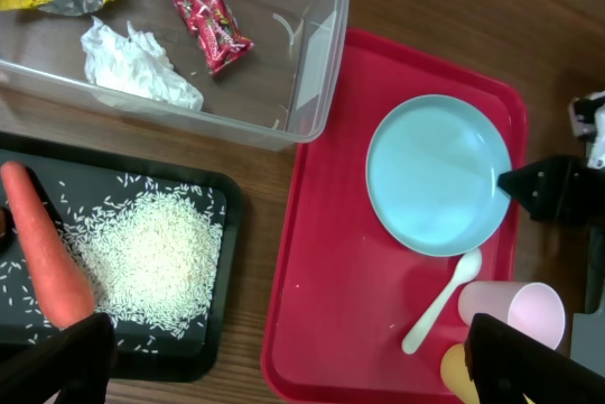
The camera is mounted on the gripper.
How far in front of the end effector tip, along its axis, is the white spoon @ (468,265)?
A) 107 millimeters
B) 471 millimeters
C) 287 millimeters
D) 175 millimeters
C)
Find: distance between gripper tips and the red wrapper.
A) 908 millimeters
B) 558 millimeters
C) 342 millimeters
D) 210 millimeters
C)
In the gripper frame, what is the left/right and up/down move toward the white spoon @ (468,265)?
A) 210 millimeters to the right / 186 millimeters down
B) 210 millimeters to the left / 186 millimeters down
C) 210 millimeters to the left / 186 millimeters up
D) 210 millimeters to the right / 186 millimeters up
A)
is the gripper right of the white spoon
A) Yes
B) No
B)
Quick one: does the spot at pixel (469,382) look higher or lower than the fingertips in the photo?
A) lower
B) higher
A)
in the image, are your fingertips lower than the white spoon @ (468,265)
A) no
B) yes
B)
